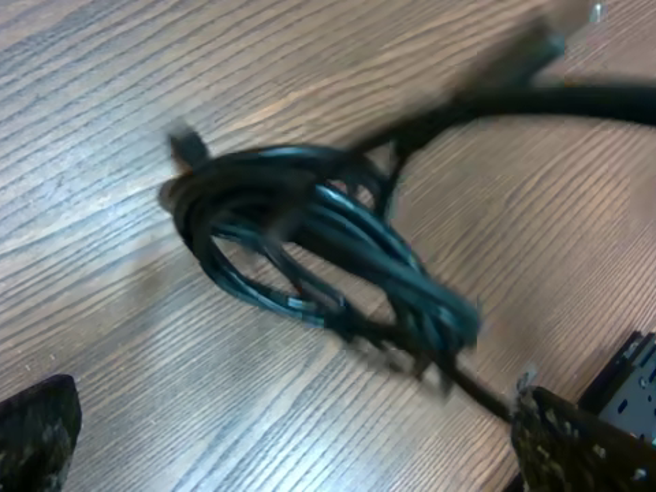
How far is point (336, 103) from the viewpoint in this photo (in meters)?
0.333

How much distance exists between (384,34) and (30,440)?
36.1 cm

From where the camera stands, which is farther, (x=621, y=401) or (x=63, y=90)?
(x=621, y=401)

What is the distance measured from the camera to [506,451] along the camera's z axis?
1.262 feet

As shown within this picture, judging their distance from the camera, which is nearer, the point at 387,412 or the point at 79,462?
the point at 79,462

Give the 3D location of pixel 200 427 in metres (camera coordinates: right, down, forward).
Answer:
(-0.080, 0.114, 0.273)

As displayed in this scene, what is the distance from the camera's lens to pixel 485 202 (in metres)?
0.393

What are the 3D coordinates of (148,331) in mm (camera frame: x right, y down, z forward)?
(-109, 52, 264)

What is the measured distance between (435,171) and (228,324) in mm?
207

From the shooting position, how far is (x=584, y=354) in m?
0.437

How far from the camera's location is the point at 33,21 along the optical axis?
9.69 inches

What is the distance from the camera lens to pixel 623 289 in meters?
0.471

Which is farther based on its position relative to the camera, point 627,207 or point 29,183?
point 627,207

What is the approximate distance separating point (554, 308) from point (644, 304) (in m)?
0.139

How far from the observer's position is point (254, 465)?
11.32 inches

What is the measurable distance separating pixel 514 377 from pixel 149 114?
359 millimetres

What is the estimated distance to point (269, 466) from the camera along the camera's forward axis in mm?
292
